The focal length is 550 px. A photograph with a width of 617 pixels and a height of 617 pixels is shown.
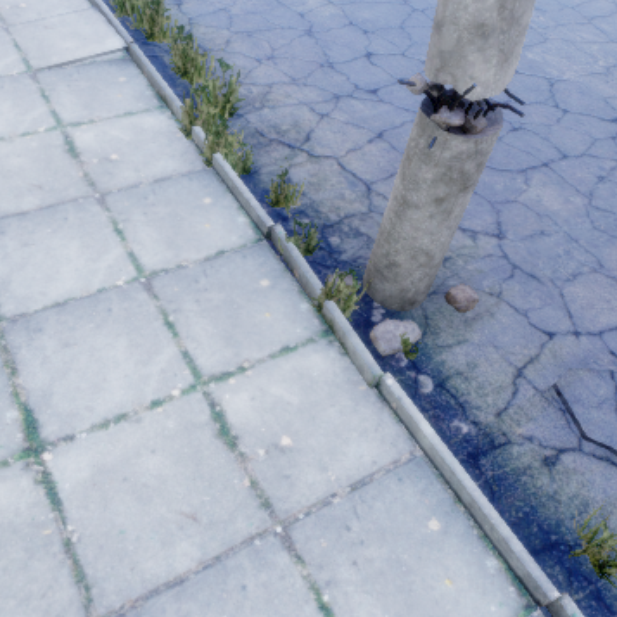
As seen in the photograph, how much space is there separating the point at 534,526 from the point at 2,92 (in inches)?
222

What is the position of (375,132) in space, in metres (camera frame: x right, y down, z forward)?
(0.65, -1.71, 5.57)

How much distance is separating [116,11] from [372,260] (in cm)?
462

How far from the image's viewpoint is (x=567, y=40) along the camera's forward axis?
7.59m

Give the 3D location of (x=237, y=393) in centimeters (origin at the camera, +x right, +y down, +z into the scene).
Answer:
(-45, 54, 343)

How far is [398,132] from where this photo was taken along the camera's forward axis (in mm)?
5623

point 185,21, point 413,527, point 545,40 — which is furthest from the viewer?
point 545,40

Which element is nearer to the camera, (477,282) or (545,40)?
(477,282)

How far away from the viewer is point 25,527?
273cm

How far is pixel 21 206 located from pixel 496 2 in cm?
351

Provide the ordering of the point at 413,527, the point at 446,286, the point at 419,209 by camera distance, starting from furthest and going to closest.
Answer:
the point at 446,286 > the point at 419,209 > the point at 413,527

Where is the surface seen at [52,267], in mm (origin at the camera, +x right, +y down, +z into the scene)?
(-1827, -285, 3882)

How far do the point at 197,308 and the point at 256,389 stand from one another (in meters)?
0.77

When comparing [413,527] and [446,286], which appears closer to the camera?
[413,527]

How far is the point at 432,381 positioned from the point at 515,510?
0.93 m

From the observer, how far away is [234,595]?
105 inches

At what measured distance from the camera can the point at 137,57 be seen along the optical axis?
566cm

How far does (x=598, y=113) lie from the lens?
642 cm

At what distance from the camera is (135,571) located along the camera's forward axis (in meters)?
2.68

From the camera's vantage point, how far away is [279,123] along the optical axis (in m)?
5.44

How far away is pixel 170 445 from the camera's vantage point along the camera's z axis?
10.3 ft

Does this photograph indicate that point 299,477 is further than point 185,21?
No

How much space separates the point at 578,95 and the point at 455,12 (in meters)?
4.68
